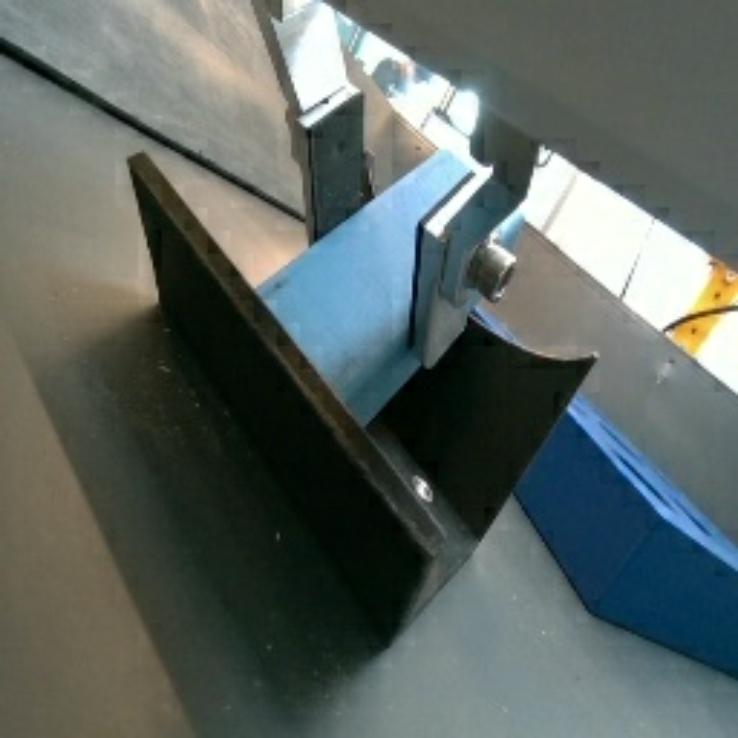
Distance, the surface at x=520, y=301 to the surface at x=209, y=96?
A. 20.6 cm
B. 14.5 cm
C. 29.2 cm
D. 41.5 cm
D.
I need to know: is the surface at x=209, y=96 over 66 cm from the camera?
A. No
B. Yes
A.
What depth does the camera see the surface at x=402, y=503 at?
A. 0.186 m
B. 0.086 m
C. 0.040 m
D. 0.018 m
B.
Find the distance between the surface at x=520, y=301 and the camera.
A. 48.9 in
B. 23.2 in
B.
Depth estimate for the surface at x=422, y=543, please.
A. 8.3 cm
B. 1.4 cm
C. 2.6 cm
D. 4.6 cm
A.
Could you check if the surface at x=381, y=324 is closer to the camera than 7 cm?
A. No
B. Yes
A.
